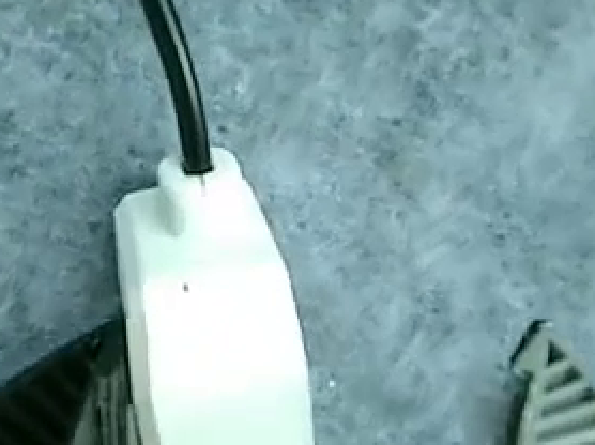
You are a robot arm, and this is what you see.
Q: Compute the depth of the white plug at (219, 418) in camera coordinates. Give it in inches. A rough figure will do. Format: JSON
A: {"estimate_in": 4}
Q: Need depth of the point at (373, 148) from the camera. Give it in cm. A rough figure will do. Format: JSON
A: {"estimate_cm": 13}
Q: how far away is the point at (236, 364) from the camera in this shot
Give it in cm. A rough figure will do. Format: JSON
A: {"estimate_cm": 11}
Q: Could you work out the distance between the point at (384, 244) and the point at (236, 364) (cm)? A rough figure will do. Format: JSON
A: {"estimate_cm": 4}
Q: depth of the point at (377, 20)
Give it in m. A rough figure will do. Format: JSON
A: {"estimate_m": 0.13}
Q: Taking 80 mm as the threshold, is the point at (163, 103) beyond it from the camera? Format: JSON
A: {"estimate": true}
